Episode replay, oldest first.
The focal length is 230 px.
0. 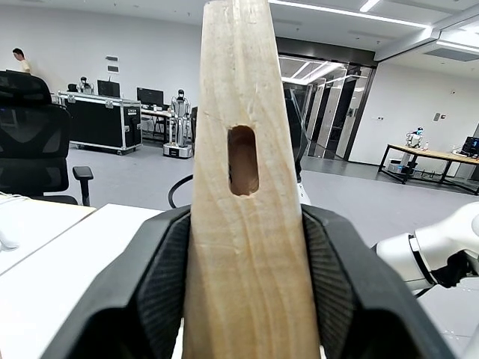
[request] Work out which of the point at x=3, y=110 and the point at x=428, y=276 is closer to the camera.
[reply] The point at x=428, y=276
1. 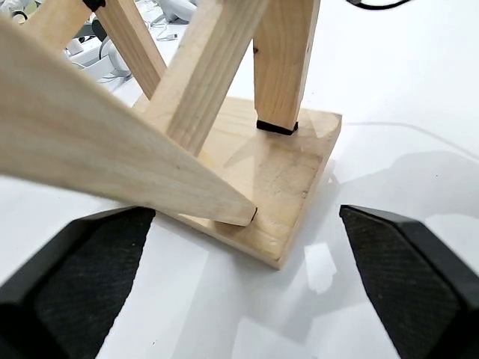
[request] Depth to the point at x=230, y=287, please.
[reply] 17.5 cm
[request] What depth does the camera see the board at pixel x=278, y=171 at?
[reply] 18.1 cm
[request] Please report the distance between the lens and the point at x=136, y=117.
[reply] 5.4 cm
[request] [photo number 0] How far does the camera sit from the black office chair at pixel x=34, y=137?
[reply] 130.5 cm
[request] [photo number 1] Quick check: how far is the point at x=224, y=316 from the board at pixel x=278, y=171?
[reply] 11.6 cm
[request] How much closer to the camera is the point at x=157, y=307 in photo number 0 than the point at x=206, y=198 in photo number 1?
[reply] 3.4 cm
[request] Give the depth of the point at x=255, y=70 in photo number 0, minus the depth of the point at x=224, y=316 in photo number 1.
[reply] -6.6 cm
